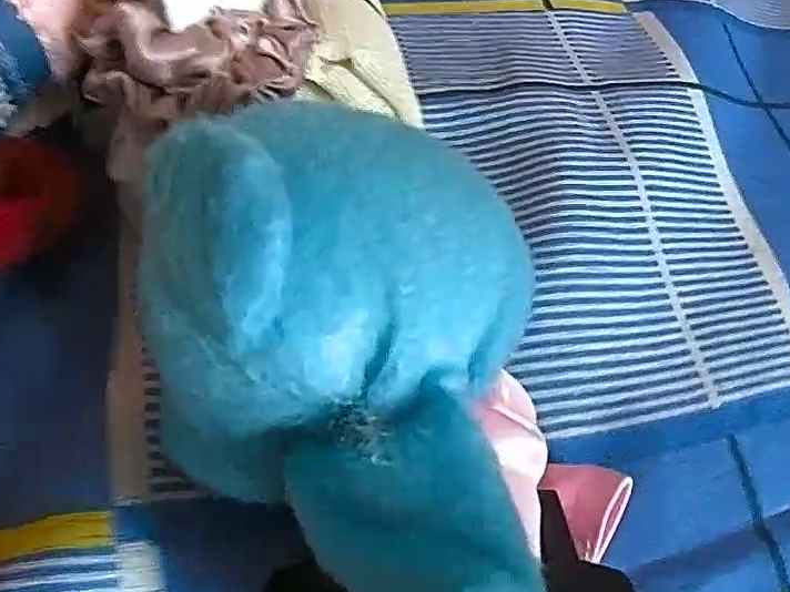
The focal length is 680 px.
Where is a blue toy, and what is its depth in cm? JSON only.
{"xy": [335, 277], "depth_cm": 8.6}
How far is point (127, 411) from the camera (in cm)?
13.3
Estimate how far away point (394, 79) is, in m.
0.16
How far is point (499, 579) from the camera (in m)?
0.08
